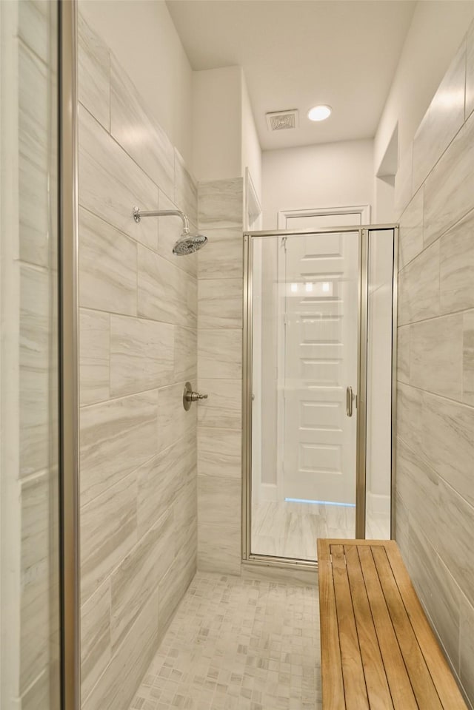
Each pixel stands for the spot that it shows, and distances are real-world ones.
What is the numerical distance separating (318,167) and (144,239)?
201cm

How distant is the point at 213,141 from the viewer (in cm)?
208

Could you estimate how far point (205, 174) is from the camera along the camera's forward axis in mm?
2078

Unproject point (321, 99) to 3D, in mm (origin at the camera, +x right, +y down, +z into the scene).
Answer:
(497, -1513, 2336)

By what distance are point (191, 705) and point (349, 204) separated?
2.91 meters

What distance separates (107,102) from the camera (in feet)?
3.74

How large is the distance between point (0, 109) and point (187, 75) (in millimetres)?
1824

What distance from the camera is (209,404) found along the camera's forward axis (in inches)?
81.7

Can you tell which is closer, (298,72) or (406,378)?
(406,378)

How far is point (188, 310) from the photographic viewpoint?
1918mm

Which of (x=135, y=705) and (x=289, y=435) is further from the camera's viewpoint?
(x=289, y=435)

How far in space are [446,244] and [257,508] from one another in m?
1.51

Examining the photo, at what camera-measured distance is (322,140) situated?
2.83 m

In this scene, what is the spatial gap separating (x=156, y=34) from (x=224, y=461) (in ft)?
6.30

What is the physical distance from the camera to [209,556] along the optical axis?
207 cm

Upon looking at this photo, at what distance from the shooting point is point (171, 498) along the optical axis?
66.6 inches

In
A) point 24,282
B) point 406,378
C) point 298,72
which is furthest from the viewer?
point 298,72

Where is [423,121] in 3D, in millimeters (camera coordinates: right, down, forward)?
(699, -877, 1482)

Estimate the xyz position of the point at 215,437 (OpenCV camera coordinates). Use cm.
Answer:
(-11, 43, 207)

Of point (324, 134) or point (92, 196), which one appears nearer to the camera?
point (92, 196)

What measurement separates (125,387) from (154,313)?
359mm

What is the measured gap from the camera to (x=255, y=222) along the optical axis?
9.20 ft

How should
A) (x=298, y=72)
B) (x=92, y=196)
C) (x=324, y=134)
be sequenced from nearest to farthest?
(x=92, y=196) → (x=298, y=72) → (x=324, y=134)
